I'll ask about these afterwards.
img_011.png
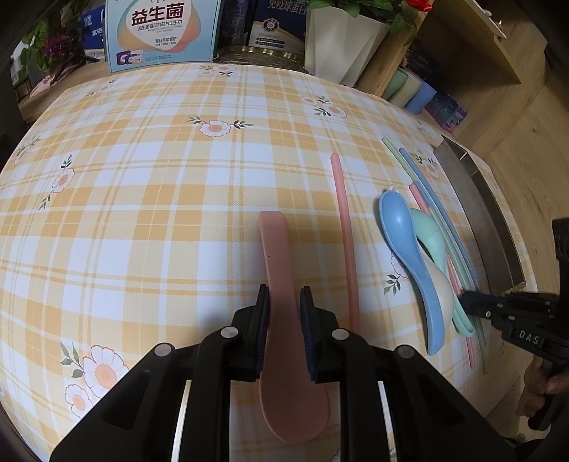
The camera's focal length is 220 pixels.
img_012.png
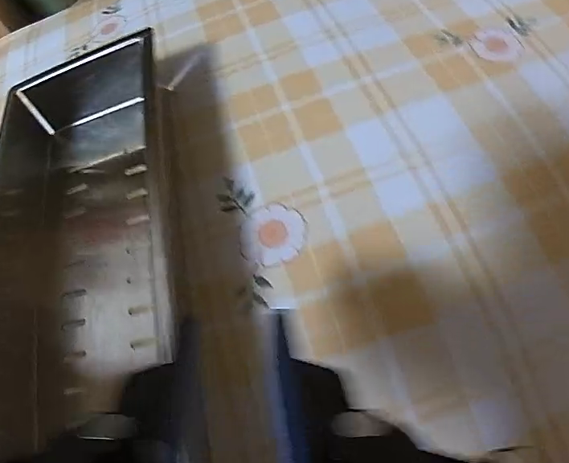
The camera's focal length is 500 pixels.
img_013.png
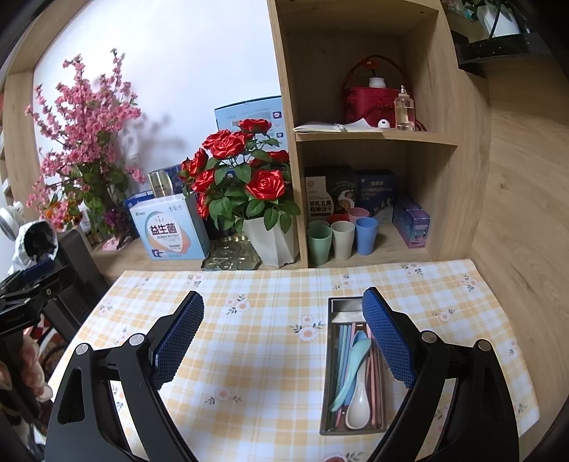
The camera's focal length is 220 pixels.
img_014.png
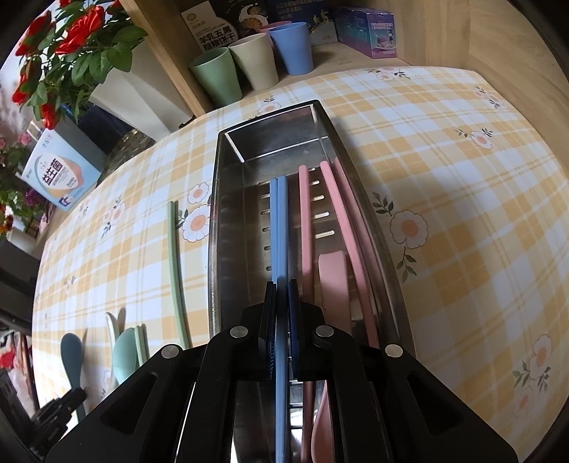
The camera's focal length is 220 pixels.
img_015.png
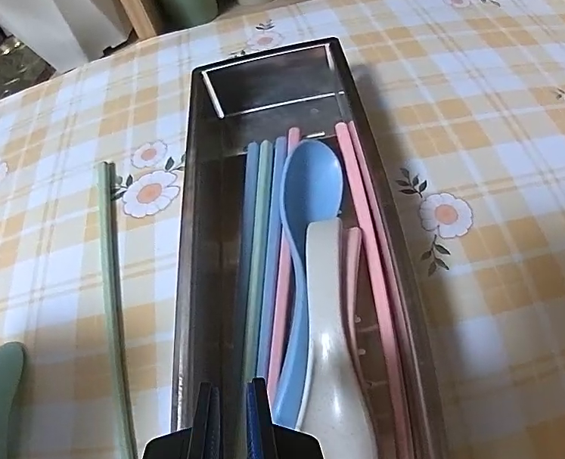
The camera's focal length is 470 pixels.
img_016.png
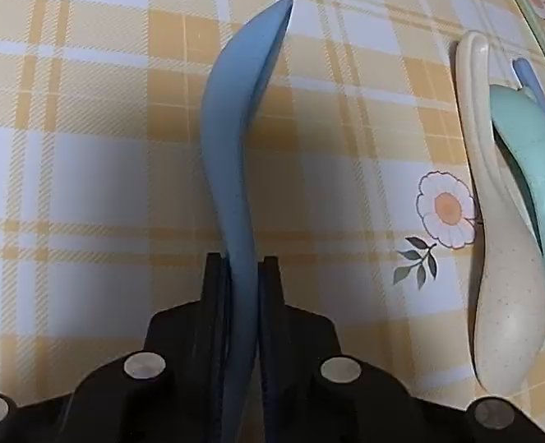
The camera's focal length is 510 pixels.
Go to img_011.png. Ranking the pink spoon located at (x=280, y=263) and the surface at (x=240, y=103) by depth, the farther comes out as the surface at (x=240, y=103).
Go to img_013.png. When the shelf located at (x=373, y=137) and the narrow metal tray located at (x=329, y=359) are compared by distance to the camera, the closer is the narrow metal tray.
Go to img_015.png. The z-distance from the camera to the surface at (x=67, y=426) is 201mm.
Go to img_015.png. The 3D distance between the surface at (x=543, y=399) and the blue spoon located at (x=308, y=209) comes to 148mm.
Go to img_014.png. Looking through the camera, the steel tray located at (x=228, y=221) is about 148mm away.
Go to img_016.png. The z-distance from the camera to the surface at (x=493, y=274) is 163mm.
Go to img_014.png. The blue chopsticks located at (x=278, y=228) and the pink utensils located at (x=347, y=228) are 48mm apart.
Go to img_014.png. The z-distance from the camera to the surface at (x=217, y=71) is 260mm.
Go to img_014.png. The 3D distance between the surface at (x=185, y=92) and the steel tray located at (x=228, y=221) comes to 257mm.
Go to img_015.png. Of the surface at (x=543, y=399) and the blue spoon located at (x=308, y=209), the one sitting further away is the blue spoon located at (x=308, y=209).
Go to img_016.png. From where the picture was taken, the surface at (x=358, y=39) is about 188mm away.
